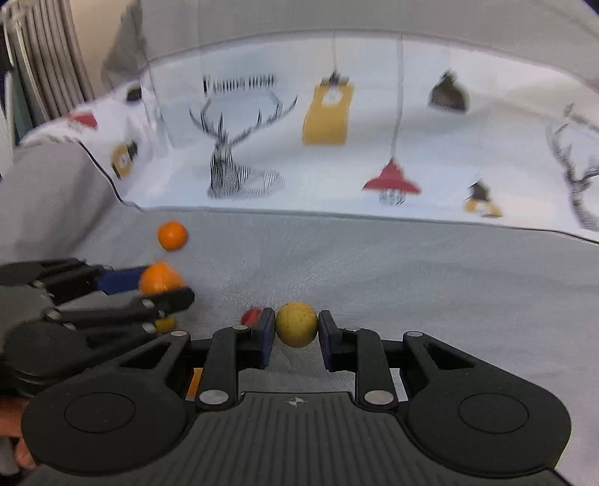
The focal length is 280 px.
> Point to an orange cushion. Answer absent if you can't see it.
absent
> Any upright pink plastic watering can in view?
no
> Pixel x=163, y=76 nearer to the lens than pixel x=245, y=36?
no
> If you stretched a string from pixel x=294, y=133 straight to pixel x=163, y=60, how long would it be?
28.8 cm
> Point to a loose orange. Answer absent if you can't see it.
x=172, y=235
